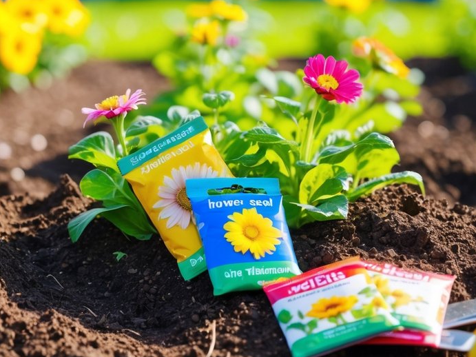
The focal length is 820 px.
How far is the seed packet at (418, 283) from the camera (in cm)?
226.2
